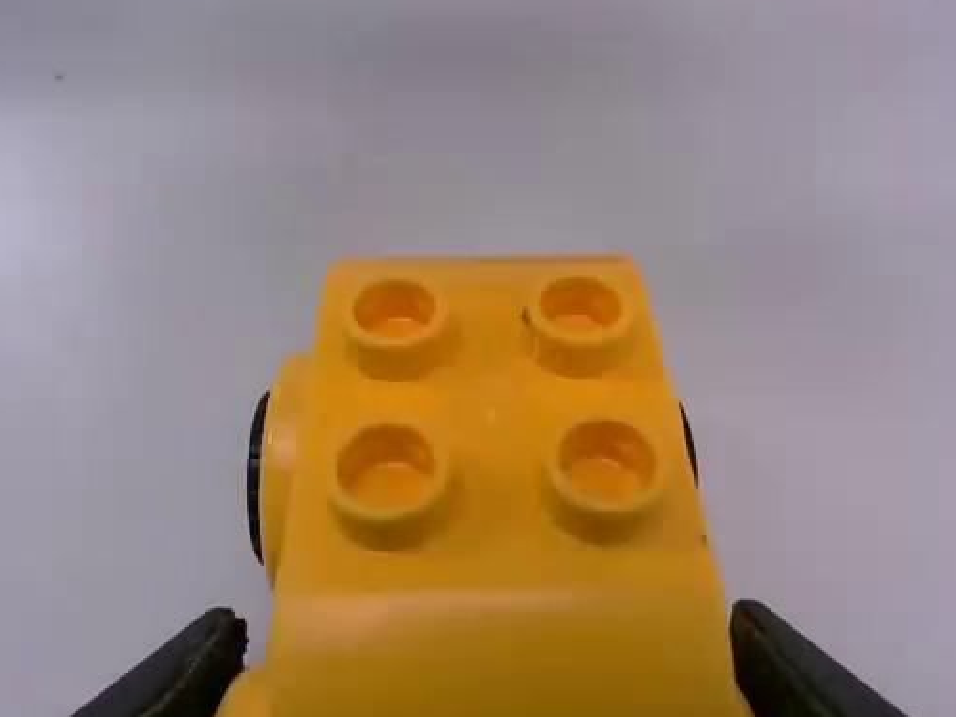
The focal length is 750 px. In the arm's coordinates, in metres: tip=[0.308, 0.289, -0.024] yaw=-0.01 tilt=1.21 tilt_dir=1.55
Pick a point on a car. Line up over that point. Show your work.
Car: at (499, 549)
Spot straight below the gripper: (487, 650)
Gap right in the image ≈ 0.000 m
Gap up in the image ≈ -0.008 m, ignoring height (the point only appears above the landing spot because of the viewpoint)
Image right, in the arm's axes = (cos(yaw), sin(yaw)) = (cos(-0.01), sin(-0.01)) = (1.000, -0.010)
Image up, in the arm's axes = (-sin(yaw), cos(yaw)) = (0.010, 1.000)
Move = gap right × image right + gap up × image up = 0.000 × (1.000, -0.010) + (-0.008) × (0.010, 1.000) = (0.000, -0.008) m
Goal = tip + move = (0.308, 0.289) + (0.000, -0.008) = (0.308, 0.281) m
Distance to move = √(0.000² + (-0.008)²) = 0.008 m
Lined up before moving (within 0.02 m)? 0.008 < 0.02, so yes
